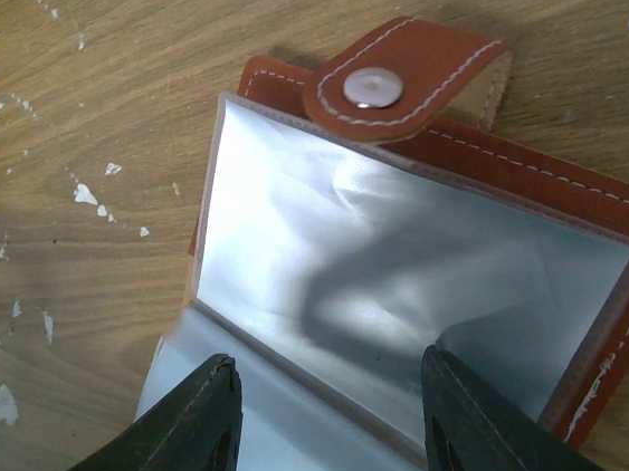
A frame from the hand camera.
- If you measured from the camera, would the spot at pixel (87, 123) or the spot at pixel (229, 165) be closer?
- the spot at pixel (229, 165)
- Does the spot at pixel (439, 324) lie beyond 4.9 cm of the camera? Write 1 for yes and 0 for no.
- 1
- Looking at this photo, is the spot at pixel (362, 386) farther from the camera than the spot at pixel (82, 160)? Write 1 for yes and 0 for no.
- 0
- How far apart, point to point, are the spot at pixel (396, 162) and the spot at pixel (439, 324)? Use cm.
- about 3.5 cm
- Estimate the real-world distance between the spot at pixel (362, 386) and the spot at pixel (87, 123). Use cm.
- about 13.4 cm
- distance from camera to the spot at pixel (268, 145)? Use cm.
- about 10.4 cm
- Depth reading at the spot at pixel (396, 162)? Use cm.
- about 8.9 cm
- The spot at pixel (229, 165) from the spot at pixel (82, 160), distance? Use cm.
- about 8.3 cm
